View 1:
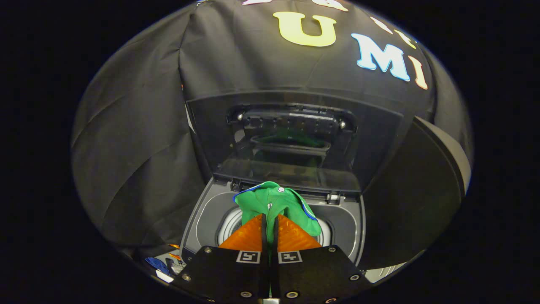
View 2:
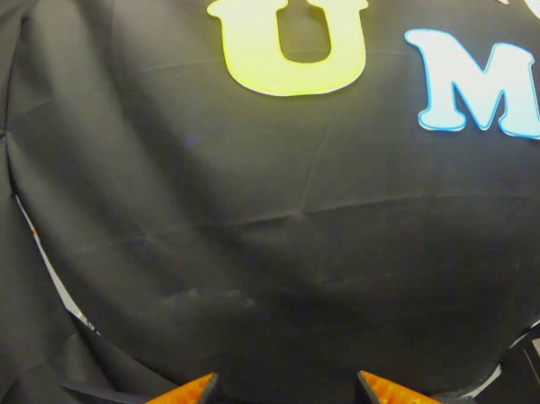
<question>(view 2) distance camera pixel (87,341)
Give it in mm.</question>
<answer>540</answer>
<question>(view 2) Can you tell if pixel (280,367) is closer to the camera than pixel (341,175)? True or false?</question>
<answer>False.</answer>
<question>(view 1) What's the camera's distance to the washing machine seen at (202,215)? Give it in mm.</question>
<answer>261</answer>
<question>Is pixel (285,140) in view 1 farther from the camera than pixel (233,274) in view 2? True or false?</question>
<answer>False.</answer>
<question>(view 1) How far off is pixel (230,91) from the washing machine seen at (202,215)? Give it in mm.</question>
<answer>569</answer>
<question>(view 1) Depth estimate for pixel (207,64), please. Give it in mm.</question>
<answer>419</answer>
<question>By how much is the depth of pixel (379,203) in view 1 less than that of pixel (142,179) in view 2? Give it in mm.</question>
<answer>279</answer>
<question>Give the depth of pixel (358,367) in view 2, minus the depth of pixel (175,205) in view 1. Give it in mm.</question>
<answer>121</answer>
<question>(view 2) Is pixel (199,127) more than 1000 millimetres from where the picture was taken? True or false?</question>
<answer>False.</answer>
